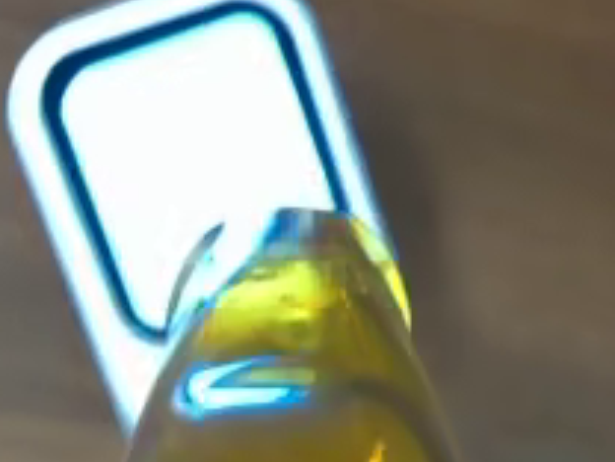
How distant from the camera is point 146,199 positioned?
263mm

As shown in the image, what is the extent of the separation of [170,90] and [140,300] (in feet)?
0.192

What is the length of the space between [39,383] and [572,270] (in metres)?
0.198

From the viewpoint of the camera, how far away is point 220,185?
0.269 meters

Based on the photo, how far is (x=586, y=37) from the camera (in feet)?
1.269

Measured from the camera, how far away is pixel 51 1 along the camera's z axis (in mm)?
349

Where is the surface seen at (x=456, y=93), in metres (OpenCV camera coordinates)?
(0.057, -0.053, 0.371)

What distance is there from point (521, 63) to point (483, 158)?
44mm

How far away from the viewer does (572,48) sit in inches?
15.13

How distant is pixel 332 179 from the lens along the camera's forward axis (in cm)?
27.6

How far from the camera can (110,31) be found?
0.257 metres

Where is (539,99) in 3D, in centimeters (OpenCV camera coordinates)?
(9.1, -5.2, 37.7)

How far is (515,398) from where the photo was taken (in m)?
0.350

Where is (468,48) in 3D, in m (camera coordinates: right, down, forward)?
(0.063, -0.071, 0.376)

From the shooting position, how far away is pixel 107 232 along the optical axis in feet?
0.858
